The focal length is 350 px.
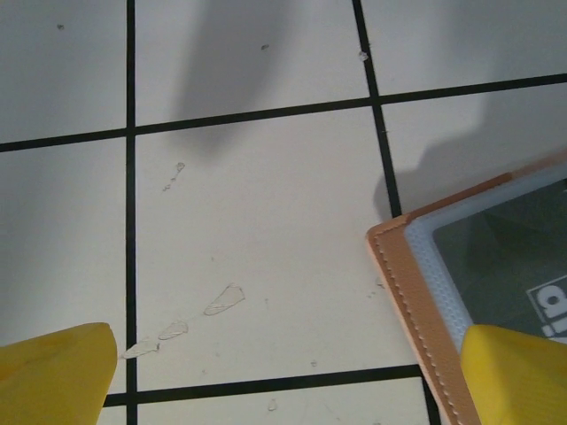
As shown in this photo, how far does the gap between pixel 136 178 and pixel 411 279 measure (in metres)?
0.109

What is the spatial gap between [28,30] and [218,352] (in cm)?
16.4

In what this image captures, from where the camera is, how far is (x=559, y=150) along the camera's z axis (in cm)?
13.0

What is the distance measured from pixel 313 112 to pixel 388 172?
0.038 metres

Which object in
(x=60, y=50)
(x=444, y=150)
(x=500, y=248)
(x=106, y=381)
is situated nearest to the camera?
(x=106, y=381)

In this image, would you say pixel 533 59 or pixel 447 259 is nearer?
pixel 447 259

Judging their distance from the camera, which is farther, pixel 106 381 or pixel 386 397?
pixel 386 397

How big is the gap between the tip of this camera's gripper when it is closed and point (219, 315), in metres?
0.038

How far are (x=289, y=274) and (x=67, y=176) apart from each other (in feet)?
0.317

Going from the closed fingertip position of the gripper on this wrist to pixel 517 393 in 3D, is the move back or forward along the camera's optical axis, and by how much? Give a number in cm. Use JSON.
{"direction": "back", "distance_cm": 2.1}

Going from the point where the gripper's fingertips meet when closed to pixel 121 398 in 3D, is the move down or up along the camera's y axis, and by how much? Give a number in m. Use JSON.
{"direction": "down", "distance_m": 0.029}

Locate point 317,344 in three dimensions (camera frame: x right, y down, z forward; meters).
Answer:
(0.012, 0.045, 0.119)

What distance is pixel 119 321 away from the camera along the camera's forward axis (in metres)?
0.125

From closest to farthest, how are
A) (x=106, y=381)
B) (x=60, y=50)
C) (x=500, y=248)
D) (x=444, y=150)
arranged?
(x=106, y=381)
(x=500, y=248)
(x=444, y=150)
(x=60, y=50)

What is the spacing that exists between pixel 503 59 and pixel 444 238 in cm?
8.3

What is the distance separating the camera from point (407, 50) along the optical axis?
14.3 cm

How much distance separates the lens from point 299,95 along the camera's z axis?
0.464 feet

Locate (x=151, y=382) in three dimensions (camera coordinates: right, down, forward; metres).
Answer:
(-0.045, 0.058, 0.120)

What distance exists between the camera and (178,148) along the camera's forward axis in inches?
5.48

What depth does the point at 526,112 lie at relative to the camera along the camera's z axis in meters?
0.134

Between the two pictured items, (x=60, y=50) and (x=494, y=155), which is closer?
(x=494, y=155)

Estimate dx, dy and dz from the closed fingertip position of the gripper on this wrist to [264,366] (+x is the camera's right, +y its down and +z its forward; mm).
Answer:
(-7, 17, 25)

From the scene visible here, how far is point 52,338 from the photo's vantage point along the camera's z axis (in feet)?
0.266

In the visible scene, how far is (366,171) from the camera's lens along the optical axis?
0.132 m

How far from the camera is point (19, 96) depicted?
5.87 inches

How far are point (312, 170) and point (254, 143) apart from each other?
2.5cm

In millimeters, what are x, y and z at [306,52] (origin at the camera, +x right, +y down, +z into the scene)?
(11, -68, 146)
